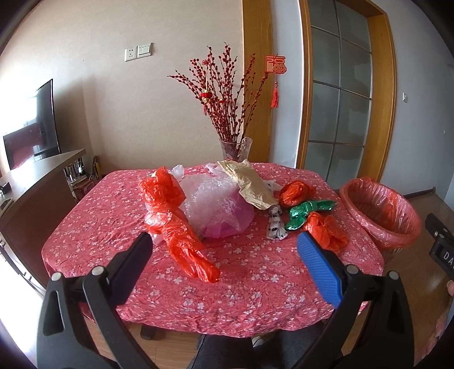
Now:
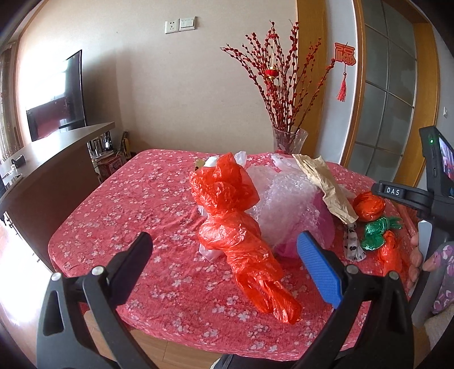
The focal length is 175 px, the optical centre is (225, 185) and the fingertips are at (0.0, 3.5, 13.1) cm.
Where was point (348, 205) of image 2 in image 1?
[267, 194]
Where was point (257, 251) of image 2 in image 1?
[180, 227]
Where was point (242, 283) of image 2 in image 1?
[175, 255]
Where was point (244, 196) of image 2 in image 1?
[175, 195]
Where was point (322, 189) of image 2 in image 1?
[238, 185]
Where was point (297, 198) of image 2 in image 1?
[216, 194]
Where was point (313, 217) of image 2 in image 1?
[228, 206]
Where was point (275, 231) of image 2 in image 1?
[199, 219]
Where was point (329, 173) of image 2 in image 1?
[251, 172]
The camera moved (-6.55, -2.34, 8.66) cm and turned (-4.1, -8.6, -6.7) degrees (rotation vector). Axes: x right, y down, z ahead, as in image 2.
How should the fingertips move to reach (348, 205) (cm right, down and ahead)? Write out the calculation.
Match in image 1: (267, 194)
Lens distortion: too large to triangulate
Depth ≈ 21.3 cm
Right of the camera ≈ 18.4 cm
Down from the camera ≈ 2.9 cm
From the fingertips = (right, down, depth) - fingertips = (18.4, 2.9, 21.3) - (0.0, 3.5, 13.1) = (18.4, -0.6, 8.2) cm
If I closed now, would that point be between the fingertips? no
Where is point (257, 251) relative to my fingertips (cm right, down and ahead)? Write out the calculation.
Match in image 1: (180, 227)
Lens distortion: too large to triangulate
Depth ≈ 15.1 cm
Right of the camera ≈ 2.9 cm
Down from the camera ≈ 6.0 cm
From the fingertips = (right, down, depth) - fingertips = (2.9, 6.0, 15.1) - (0.0, 3.5, 13.1) = (2.9, 2.5, 2.0) cm
If I closed now, would that point be between the fingertips? no
